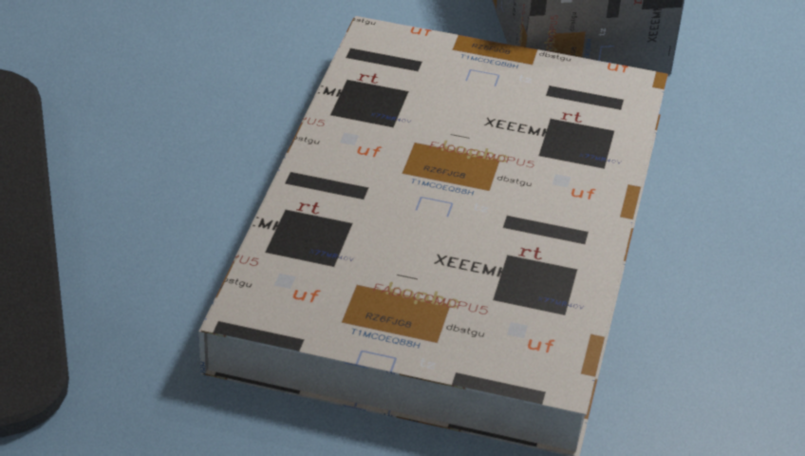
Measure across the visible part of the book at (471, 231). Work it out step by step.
Actual size ~ 14.8 cm
Edges: (270, 187), (624, 266)
Apparent size = sqrt((624 - 270)**2 + (266 - 187)**2) = 363 px
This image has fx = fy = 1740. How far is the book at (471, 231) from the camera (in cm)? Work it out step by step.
Distance from the camera = focal length * actual size / apparent size = 1740 * 14.8 / 363 = 70.9 cm
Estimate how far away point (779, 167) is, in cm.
77.9
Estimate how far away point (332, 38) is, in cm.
83.8
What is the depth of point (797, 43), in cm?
85.2
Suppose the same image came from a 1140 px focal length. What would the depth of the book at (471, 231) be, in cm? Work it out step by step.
Distance from the camera = focal length * actual size / apparent size = 1140 * 14.8 / 363 = 46.5 cm
